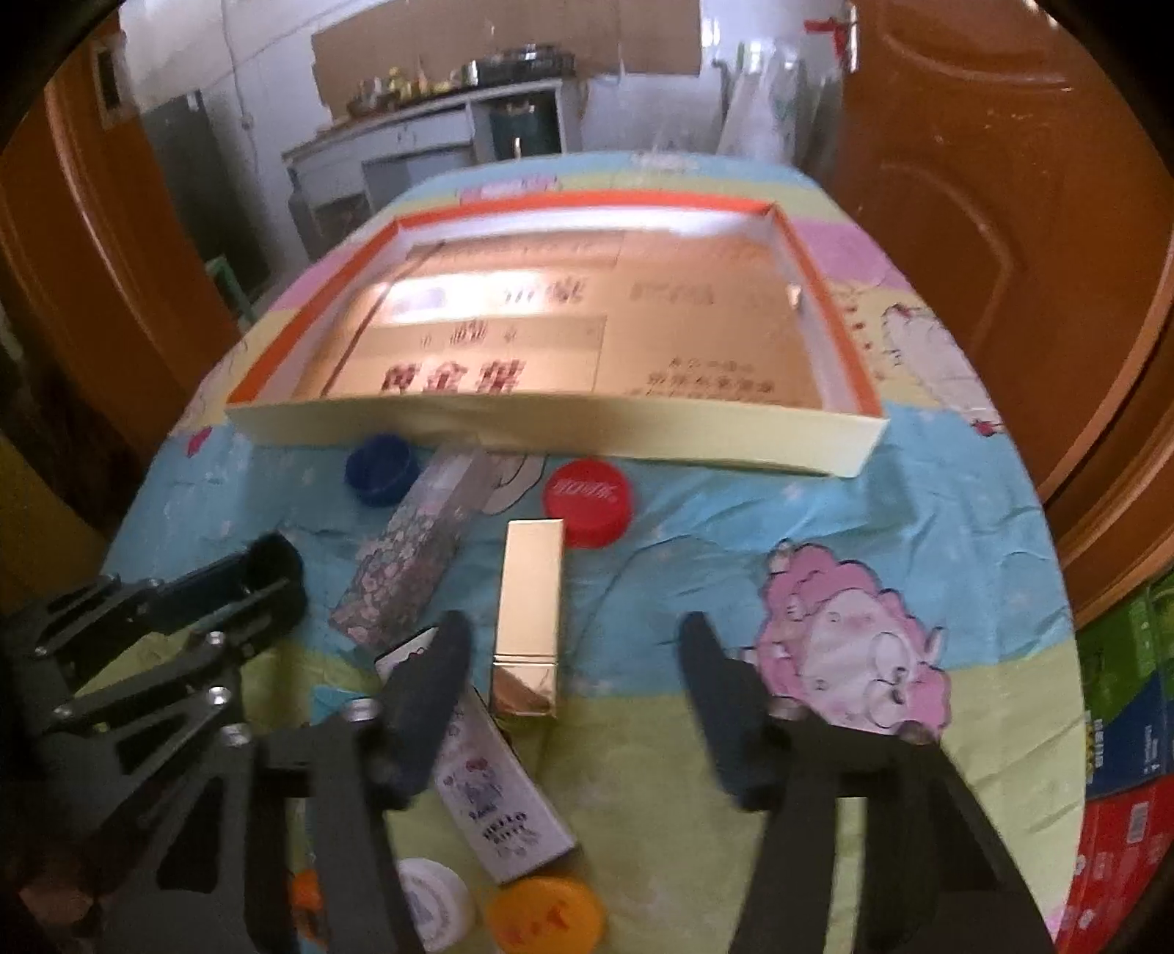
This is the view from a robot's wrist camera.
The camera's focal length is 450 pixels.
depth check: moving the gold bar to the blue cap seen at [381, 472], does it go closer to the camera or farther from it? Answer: farther
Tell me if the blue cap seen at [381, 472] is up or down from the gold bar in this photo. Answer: up
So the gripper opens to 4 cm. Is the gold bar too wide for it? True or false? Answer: false
